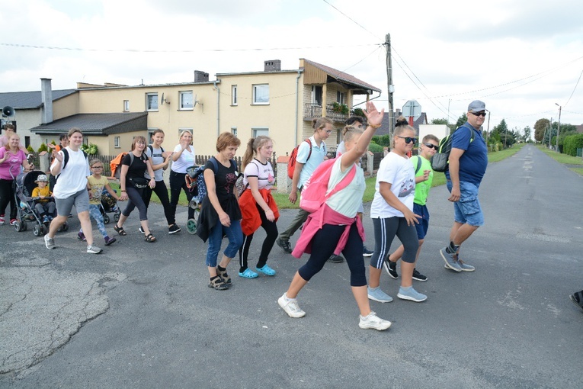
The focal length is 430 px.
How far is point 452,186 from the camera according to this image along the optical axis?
538 centimetres

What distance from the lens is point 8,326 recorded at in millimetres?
3943

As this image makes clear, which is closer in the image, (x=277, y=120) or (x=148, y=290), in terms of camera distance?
(x=148, y=290)

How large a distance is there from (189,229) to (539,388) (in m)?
5.75

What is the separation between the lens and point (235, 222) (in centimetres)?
501

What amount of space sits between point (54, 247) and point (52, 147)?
153 centimetres

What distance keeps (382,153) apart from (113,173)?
702 inches

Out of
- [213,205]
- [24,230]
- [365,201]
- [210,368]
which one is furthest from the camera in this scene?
[365,201]

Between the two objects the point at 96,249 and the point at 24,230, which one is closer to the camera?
the point at 96,249

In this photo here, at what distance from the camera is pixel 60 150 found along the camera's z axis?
21.0ft

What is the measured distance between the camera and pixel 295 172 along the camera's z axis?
597 centimetres

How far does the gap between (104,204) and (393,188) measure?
5867 mm

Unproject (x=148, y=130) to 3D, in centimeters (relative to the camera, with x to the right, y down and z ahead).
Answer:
(-1138, -512, 3453)

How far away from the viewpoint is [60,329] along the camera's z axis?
392cm

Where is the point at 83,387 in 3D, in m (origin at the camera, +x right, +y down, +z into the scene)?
(-1.44, 1.33, 3.01)

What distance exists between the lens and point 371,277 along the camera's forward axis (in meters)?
4.64

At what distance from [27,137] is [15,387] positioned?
123 feet

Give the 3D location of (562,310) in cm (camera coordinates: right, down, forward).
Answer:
(278, 118, 445)

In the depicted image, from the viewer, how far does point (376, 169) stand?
21.5 m

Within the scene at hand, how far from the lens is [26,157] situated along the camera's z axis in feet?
27.9

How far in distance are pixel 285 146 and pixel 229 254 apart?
2553 cm

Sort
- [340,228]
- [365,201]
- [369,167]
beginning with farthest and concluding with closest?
[369,167]
[365,201]
[340,228]

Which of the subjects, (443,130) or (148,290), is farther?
(443,130)
